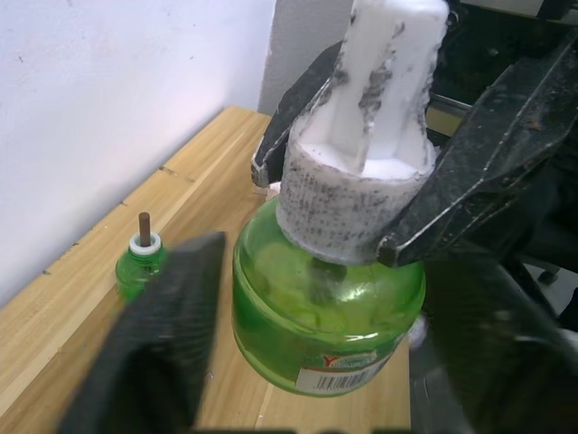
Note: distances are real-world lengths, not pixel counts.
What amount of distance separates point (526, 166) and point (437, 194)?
18 millimetres

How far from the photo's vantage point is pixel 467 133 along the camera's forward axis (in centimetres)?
6.5

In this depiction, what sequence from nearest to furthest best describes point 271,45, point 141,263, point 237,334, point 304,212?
point 304,212 < point 237,334 < point 141,263 < point 271,45

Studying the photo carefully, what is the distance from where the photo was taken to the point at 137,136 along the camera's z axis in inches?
14.41

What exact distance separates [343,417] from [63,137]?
0.940 ft

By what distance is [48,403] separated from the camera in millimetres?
206

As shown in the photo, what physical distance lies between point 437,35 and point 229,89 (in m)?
0.567

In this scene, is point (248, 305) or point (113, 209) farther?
point (113, 209)

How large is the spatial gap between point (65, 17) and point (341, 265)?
27.3 centimetres

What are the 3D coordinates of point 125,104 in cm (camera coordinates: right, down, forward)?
(-15.1, -10.3, 33.0)

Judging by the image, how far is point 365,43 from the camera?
0.051 meters

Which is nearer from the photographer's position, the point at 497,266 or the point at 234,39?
the point at 497,266

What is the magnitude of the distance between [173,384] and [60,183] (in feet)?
0.931

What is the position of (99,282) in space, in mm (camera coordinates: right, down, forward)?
(-145, 52, 274)

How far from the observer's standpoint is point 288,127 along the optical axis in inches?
3.02

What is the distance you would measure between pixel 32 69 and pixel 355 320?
0.861 ft

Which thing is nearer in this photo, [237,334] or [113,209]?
[237,334]

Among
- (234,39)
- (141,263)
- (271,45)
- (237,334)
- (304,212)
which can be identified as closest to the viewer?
(304,212)

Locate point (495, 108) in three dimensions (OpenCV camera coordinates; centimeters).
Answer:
(4.0, -2.0, 6.7)

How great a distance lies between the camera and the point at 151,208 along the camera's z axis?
1.146ft

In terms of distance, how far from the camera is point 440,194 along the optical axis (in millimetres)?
63

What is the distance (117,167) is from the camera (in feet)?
1.147

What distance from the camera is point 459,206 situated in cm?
6.3
